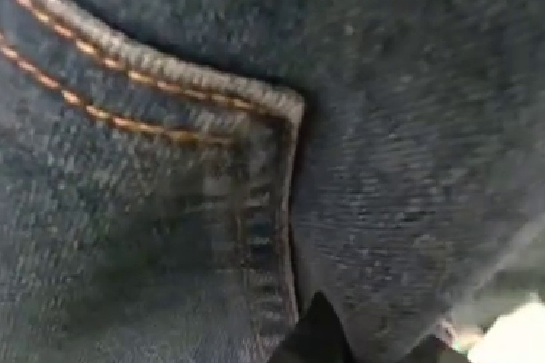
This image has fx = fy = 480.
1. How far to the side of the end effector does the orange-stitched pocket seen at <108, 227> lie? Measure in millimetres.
Best guess: 55 mm left.
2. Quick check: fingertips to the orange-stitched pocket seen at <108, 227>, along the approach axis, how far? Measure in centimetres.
That'd be 1 cm.
